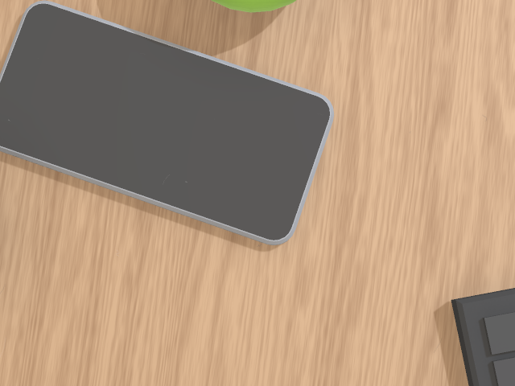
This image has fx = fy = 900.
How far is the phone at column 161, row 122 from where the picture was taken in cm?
41.0 centimeters.

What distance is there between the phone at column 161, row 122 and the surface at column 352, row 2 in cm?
10.6 centimeters.

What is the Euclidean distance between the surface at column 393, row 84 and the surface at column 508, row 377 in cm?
14.1 centimeters.

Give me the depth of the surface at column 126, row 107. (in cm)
41.0 centimeters.

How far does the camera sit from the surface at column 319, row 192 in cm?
41.5 centimeters.

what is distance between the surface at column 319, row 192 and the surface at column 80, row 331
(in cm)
12.6 centimeters.

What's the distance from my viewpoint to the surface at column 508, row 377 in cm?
39.0 centimeters.

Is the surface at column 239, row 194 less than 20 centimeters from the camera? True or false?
False.

